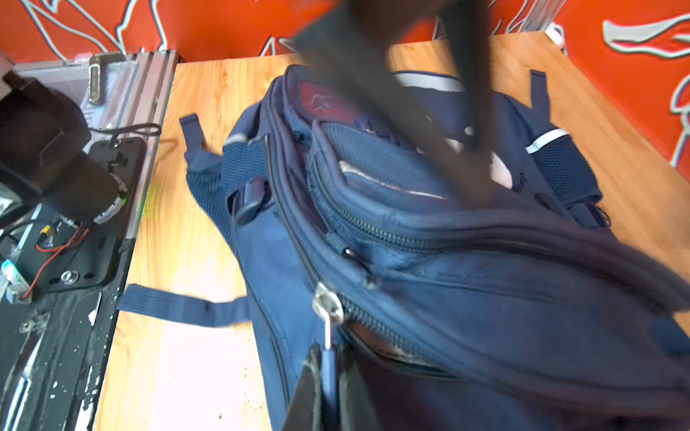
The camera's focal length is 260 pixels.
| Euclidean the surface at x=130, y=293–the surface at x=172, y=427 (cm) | 13.1 |
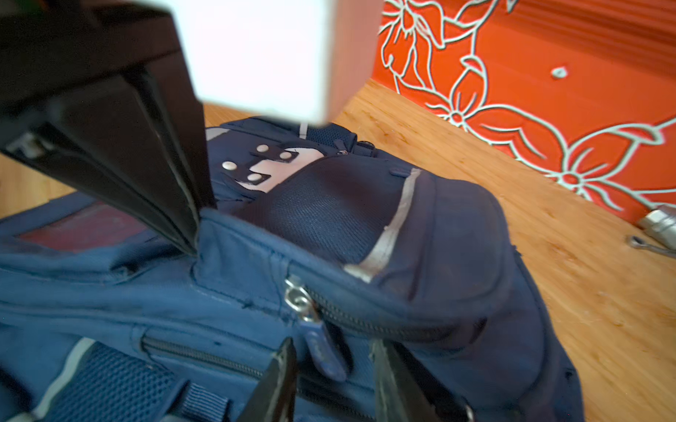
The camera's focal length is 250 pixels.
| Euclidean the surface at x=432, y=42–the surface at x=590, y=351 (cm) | 54.7 |
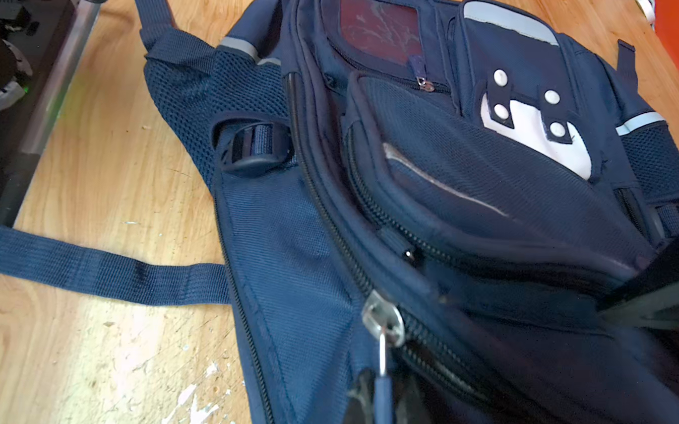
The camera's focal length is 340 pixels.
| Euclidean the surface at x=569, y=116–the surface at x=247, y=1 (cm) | 35.0 |
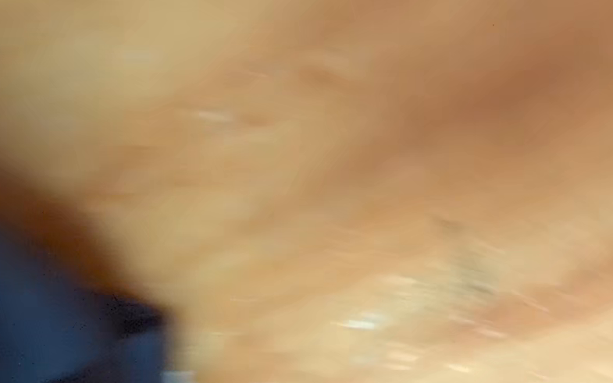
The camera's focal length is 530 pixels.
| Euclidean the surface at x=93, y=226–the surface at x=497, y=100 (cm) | 18.5 |
